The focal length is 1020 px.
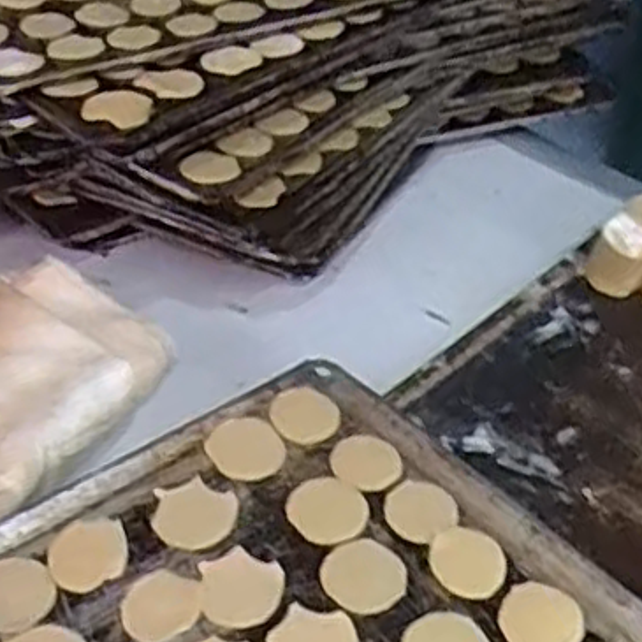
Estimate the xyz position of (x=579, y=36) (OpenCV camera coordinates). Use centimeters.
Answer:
(18.5, -20.4, 72.6)

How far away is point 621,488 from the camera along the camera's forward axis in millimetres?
495

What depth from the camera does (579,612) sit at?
0.391 meters

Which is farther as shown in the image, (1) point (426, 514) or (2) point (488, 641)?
(1) point (426, 514)

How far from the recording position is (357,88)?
2.043ft

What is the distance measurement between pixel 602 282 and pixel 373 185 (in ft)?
0.493

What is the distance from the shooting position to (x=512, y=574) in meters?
0.405

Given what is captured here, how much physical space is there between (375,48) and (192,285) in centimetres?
18.1

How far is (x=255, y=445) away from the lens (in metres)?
0.450

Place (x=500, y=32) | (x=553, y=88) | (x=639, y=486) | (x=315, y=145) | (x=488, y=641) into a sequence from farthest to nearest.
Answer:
(x=553, y=88)
(x=500, y=32)
(x=315, y=145)
(x=639, y=486)
(x=488, y=641)

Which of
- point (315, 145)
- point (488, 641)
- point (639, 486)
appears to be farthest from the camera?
point (315, 145)

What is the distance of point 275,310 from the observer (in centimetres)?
59.2

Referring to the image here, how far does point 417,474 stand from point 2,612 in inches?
6.98

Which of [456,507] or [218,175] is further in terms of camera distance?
[218,175]

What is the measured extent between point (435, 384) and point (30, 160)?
0.248m

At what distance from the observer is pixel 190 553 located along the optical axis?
0.408 m

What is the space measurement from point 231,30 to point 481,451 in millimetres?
270

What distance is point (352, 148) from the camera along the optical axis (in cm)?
60.5

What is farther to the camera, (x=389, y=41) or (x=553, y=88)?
(x=553, y=88)

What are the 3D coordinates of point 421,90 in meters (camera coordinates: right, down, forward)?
(0.065, -0.149, 0.658)

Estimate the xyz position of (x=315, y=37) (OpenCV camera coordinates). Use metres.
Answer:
(-0.003, -0.163, 0.582)

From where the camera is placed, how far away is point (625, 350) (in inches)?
22.78

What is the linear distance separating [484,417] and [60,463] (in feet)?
0.701
